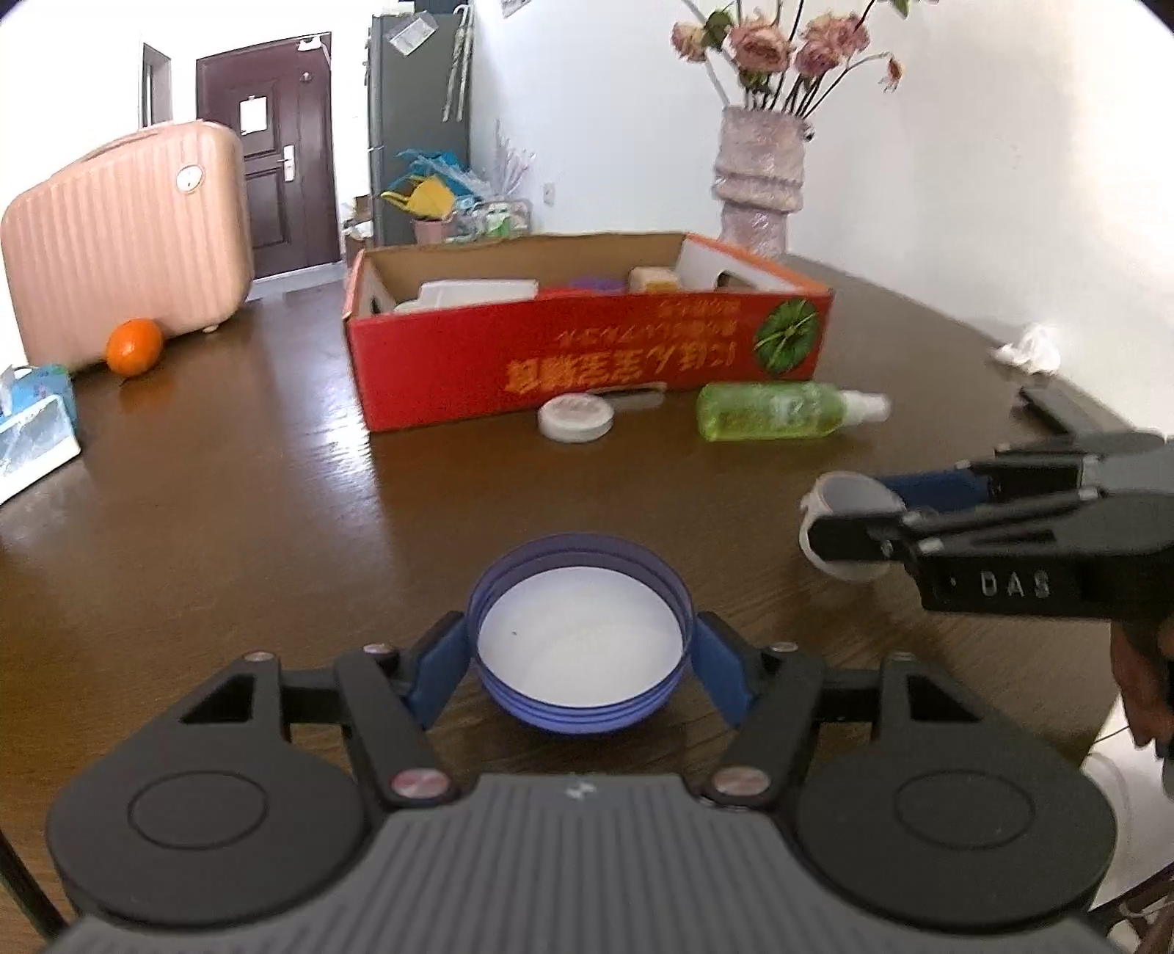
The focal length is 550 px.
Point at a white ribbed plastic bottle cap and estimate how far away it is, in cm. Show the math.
Location: (572, 419)
Edges: (538, 417), (613, 417)
Span in pixels = 613 - 538 = 75 px
Real span ≈ 4.2 cm
Distance from the camera = focal length * real span / span in pixels = 550 * 4.2 / 75 = 30.8 cm
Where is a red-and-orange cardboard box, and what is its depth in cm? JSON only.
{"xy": [743, 316], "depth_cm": 33.9}
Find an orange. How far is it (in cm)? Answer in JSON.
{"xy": [136, 343], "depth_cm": 37.8}
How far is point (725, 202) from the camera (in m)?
0.71
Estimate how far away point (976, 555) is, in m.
0.12
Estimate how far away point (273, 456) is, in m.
0.28
